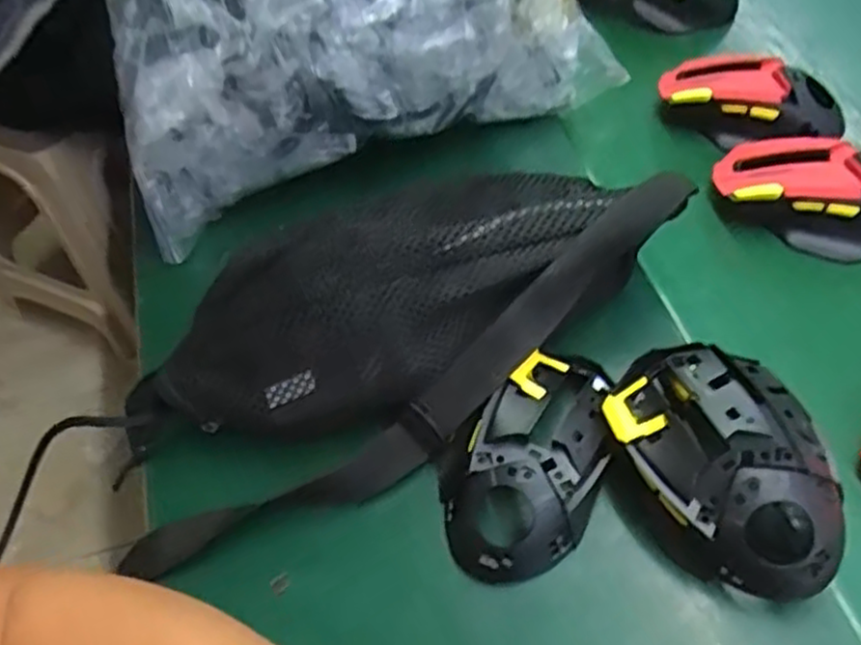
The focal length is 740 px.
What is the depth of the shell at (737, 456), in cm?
33.9
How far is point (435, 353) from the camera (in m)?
0.333
